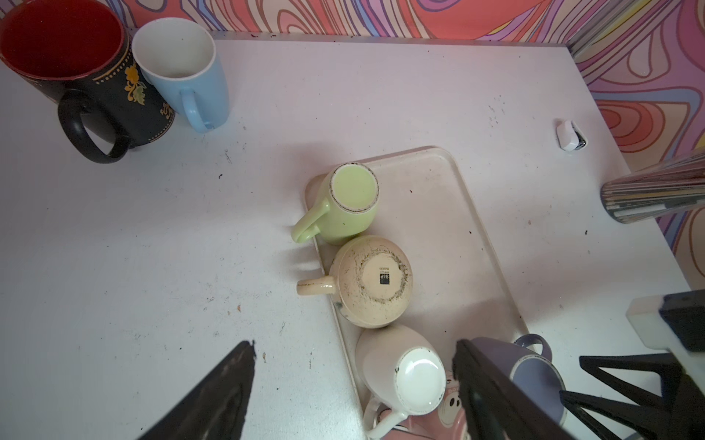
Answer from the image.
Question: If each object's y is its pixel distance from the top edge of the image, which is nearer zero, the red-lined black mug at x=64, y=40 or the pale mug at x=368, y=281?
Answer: the red-lined black mug

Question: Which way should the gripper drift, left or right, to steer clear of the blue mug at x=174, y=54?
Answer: right

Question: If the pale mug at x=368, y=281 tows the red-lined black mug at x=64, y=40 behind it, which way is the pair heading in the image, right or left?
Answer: right

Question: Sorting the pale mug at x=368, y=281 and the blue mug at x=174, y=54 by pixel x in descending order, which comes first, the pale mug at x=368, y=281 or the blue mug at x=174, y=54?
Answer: the pale mug

